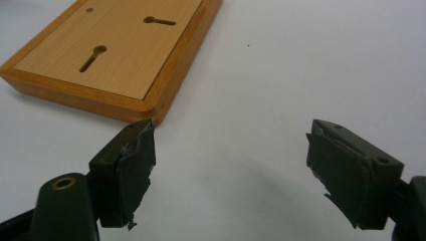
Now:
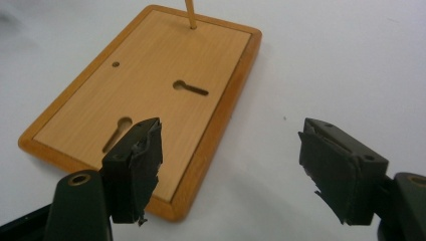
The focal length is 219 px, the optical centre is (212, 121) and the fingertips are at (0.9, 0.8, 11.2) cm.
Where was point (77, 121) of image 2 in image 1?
[55, 52]
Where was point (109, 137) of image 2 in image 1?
[85, 61]
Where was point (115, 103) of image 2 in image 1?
[90, 37]
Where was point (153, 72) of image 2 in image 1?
[124, 13]
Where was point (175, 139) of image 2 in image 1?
[146, 57]
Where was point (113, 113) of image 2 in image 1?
[88, 44]
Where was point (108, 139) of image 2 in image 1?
[84, 62]
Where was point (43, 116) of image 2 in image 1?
[22, 51]
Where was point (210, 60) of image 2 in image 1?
[177, 0]
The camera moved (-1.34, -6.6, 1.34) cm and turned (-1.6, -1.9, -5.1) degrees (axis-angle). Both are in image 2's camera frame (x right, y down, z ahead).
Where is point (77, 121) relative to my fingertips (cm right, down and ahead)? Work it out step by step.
In image 1: (55, 52)
Lens distortion: small
Without the rotation = (55, 52) rotated by (1.6, 1.9, 5.1) degrees = (71, 34)
Shift in y = 34 − 121 = -87 px
Pixels from centre = 34 − 121 = -87 px
Depth = (focal length × move down − pixels from centre × move ahead) ÷ shift = (219 × (-6.6) − (-87) × 1.34) ÷ (-87) = (-1445.4 − (-116.58)) ÷ (-87) = -1328.82 ÷ (-87) = 15.3 cm
Right of the camera = (x − centre x) × depth ÷ focal length = (77 − 212) × 15.3 ÷ 219 = -9.4 cm
Down from the camera = (y − centre y) × depth ÷ focal length = (121 − 121) × 15.3 ÷ 219 = 0.0 cm
From the fingertips = (right, down, depth) − fingertips = (-9.4, 0.0, 15.3) − (0.9, 0.8, 11.2) = (-10.3, -0.8, 4.1) cm
Between the fingers? no
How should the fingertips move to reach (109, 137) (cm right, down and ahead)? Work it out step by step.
In image 1: (85, 61)
Lens distortion: small
Without the rotation = (85, 61) rotated by (1.6, 1.9, 5.1) degrees = (99, 45)
Shift in y = 45 − 137 = -92 px
Pixels from centre = 45 − 121 = -76 px
Depth = (focal length × move down − pixels from centre × move ahead) ÷ shift = (219 × (-6.6) − (-76) × 1.34) ÷ (-92) = (-1445.4 − (-101.84)) ÷ (-92) = -1343.56 ÷ (-92) = 14.6 cm
Right of the camera = (x − centre x) × depth ÷ focal length = (109 − 212) × 14.6 ÷ 219 = -6.9 cm
Down from the camera = (y − centre y) × depth ÷ focal length = (137 − 121) × 14.6 ÷ 219 = 1.1 cm
From the fingertips = (right, down, depth) − fingertips = (-6.9, 1.1, 14.6) − (0.9, 0.8, 11.2) = (-7.8, 0.3, 3.4) cm
Between the fingers? no
